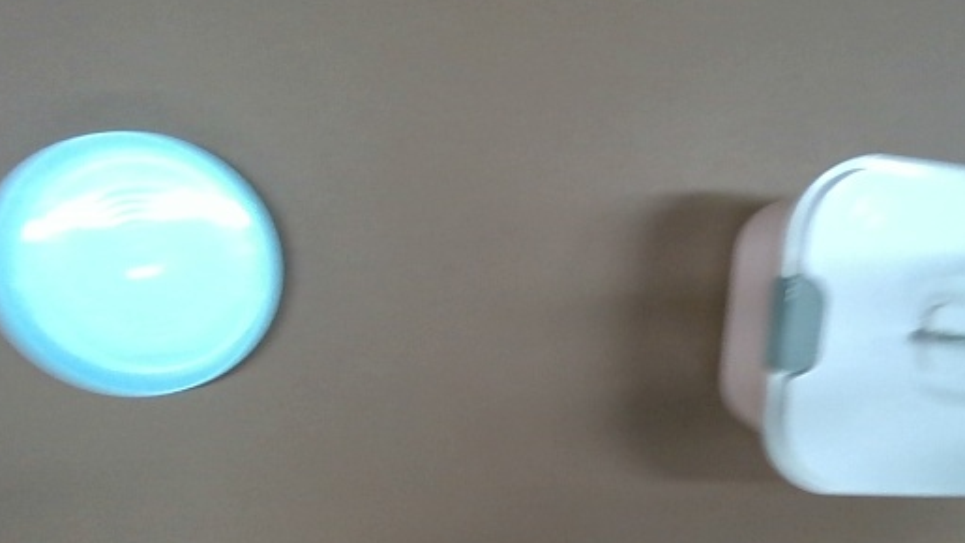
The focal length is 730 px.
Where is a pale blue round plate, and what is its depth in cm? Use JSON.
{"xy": [133, 255], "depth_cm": 51.5}
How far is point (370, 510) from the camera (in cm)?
59.1
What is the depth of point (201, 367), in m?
0.533
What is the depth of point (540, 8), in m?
0.567
